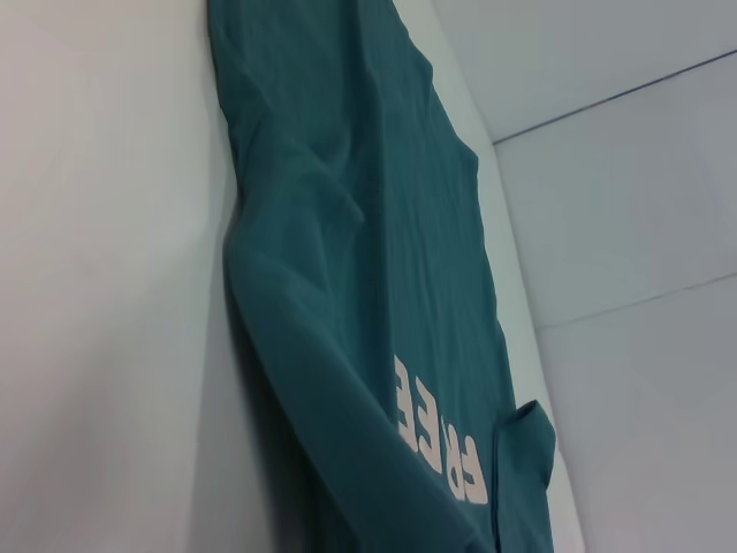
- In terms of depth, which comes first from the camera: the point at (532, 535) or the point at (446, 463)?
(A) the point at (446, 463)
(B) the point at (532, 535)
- A
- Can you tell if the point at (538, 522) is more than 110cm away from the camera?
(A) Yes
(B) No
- B
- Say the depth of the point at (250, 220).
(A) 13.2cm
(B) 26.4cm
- B
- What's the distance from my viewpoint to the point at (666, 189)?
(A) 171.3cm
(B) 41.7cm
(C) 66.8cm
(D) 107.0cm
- D
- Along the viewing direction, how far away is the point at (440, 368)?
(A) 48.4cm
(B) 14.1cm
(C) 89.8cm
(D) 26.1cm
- A
